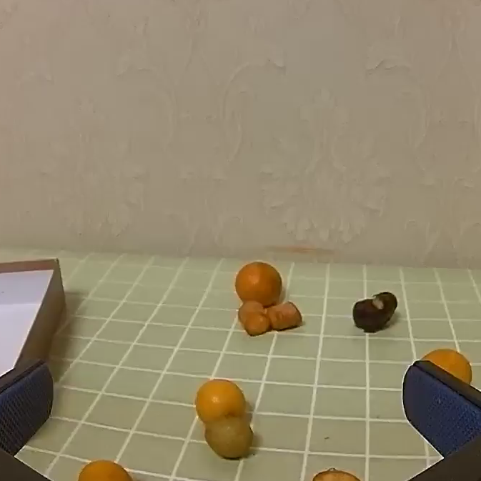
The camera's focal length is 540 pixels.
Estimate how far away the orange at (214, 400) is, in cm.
33.5
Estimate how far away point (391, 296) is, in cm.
43.1
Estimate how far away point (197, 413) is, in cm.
33.2
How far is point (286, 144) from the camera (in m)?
0.55
